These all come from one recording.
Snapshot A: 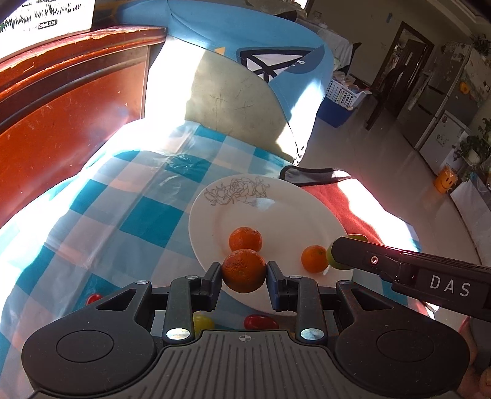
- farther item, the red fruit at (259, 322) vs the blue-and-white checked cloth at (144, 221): The blue-and-white checked cloth
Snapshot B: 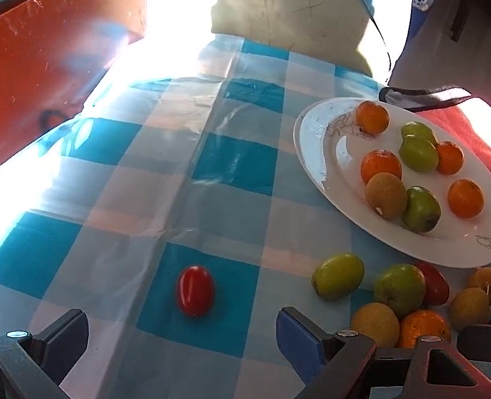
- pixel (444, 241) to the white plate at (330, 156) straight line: 0.109m
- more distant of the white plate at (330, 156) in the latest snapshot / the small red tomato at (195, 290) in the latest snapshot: The white plate
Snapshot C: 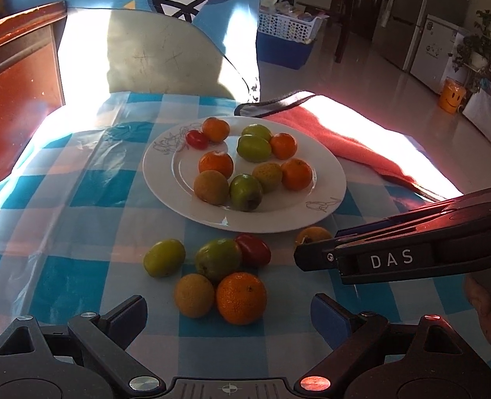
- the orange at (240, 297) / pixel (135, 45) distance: 0.395m
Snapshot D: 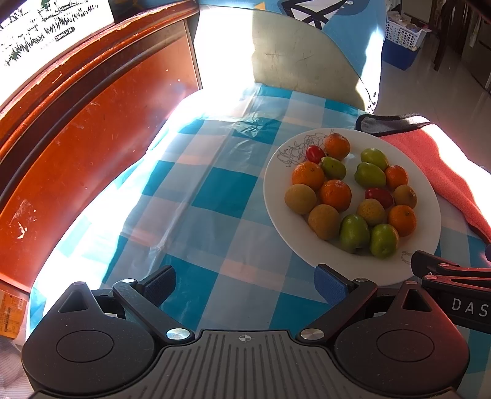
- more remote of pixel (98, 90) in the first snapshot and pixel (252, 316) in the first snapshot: Pixel (98, 90) in the first snapshot
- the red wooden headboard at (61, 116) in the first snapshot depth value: 0.189m
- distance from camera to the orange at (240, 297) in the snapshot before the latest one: 0.166m
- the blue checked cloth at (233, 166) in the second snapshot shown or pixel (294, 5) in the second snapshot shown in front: The blue checked cloth at (233, 166) in the second snapshot shown
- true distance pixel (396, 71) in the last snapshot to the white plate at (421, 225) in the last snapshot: 1.567m
